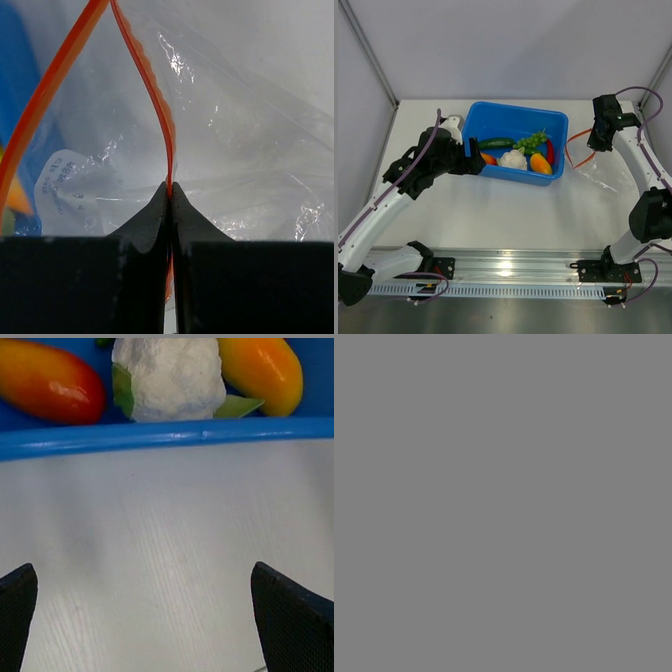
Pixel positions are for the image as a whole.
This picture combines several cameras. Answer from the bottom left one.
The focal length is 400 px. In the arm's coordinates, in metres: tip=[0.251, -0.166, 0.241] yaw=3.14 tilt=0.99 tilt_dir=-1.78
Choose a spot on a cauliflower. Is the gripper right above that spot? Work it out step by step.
Cauliflower: pixel (169, 365)
Where the gripper would land: (71, 557)
Error right in the picture ≈ 0.067 m
Error up in the picture ≈ 0.151 m
Picture right, in the arm's axes = (cos(yaw), sin(yaw)) = (cos(3.14), sin(3.14)) = (-1.000, 0.002)
Picture up, in the arm's axes = (-sin(yaw), cos(yaw)) = (-0.002, -1.000)
Move = error right × picture right + error up × picture up = 0.067 × (-1.000, 0.002) + 0.151 × (-0.002, -1.000) = (-0.067, -0.151) m
Target = tip + move = (0.251, -0.166) + (-0.067, -0.151) = (0.184, -0.317) m
Length of the move = √((-0.067)² + (-0.151)²) = 0.165 m
Lined up (within 0.02 m)? 0.165 ≥ 0.02, so no
